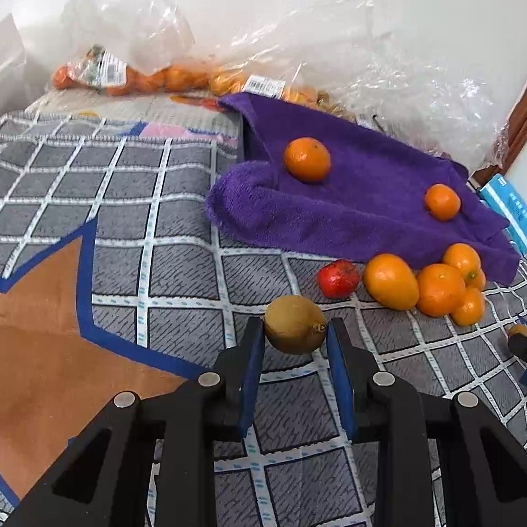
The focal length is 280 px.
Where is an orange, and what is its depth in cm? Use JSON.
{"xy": [390, 282], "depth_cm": 16.7}
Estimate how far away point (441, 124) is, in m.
0.38
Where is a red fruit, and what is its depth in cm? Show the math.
Position in the image: (339, 278)
Opposite edges: (320, 289), (357, 271)
Size in the image = sqrt((357 - 320)^2 + (289 - 271)^2) = 41 px
Physical size: about 2.5 cm
Depth = focal length * physical size / size in the image = 280 * 2.5 / 41 = 17.1 cm
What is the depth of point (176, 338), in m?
0.12
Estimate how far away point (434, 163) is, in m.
0.38
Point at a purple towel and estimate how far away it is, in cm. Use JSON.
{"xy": [374, 223], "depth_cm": 18.0}
